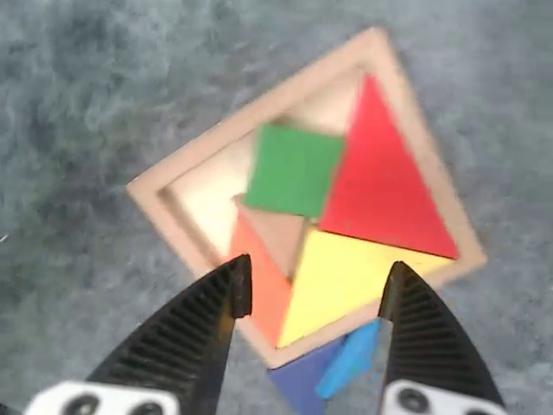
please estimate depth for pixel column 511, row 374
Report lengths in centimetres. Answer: 21.7 cm, roughly.
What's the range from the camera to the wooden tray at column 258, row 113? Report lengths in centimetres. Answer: It's roughly 16.7 cm from the lens.
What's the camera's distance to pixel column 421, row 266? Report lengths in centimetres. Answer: Around 18.4 cm.
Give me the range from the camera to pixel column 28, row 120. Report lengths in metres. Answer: It's 0.172 m away.
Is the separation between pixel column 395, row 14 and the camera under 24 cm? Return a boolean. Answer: True
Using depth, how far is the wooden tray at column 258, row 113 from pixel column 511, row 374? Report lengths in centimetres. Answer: approx 19.9 cm
